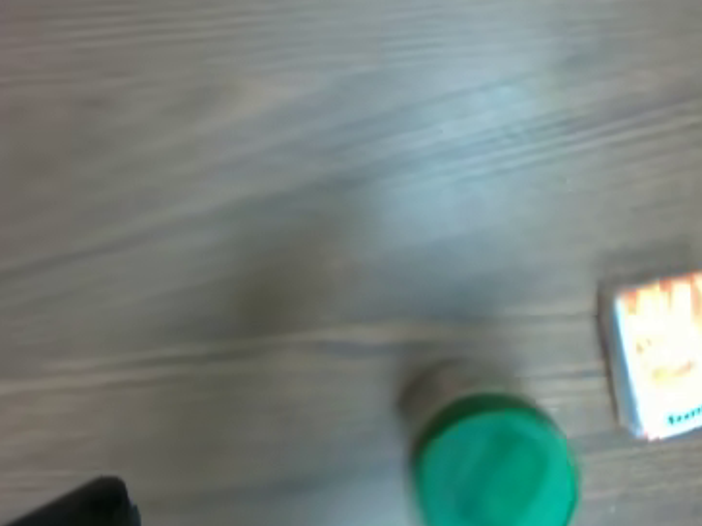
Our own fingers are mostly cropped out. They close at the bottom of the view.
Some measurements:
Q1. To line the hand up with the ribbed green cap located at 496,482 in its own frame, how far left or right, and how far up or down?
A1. Right: 2.0 cm, then down: 9.5 cm.

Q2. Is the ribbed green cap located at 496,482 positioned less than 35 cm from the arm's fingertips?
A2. Yes.

